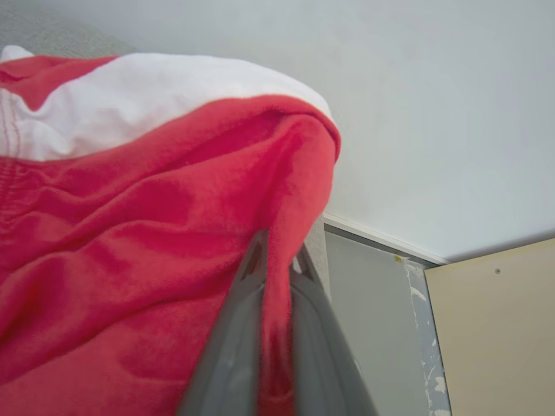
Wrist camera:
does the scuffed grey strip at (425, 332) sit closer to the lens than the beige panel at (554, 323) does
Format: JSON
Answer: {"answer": false}
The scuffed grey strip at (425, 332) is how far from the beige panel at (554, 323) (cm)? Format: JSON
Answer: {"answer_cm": 31.5}
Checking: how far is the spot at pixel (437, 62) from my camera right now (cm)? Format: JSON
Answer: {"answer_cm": 33.9}
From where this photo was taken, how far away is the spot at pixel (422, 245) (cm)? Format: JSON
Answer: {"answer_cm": 76.6}
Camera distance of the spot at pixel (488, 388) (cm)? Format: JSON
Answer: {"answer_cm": 63.2}
